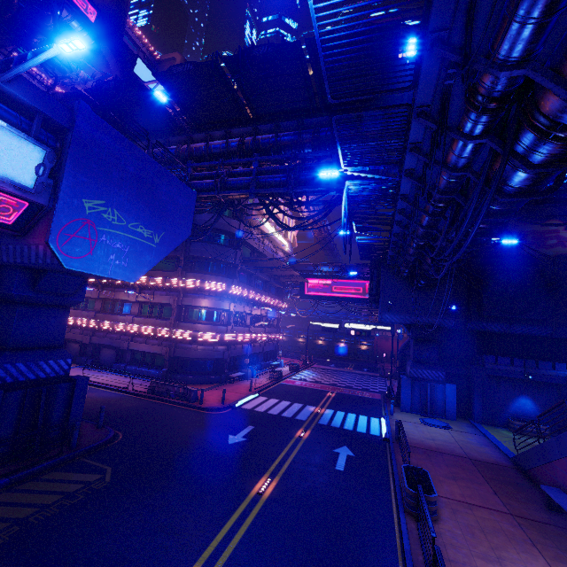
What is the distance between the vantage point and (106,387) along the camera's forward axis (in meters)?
22.0

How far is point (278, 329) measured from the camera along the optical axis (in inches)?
1674

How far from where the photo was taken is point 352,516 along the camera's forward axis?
9797 millimetres

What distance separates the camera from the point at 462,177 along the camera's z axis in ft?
29.3

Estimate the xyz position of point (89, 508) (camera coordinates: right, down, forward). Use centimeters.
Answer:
(-613, 710, 893)

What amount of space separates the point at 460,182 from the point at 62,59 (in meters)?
29.0

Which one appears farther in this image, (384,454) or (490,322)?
(490,322)

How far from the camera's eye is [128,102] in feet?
59.1

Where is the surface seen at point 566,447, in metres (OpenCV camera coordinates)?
(11.17, 6.49, 11.19)

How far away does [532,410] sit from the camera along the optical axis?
68.6 feet

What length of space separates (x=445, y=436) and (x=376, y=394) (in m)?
11.5

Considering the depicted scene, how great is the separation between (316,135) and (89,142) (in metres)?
11.8

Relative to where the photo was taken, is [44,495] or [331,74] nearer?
[44,495]

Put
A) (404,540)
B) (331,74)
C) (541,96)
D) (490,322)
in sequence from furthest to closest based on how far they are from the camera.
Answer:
(490,322), (331,74), (404,540), (541,96)

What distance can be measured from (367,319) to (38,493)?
204ft

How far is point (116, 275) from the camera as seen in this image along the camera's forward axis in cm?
1223

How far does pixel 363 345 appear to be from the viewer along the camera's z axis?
6950 centimetres

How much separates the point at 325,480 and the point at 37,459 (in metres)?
11.5

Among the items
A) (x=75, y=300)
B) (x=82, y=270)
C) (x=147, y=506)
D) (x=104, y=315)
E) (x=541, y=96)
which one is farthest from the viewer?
(x=104, y=315)

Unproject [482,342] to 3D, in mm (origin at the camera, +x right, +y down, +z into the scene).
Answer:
(17057, 5052, 24312)

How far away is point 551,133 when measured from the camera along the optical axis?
5.75 meters

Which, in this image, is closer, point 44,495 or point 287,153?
point 44,495

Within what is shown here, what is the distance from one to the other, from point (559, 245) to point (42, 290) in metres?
35.6
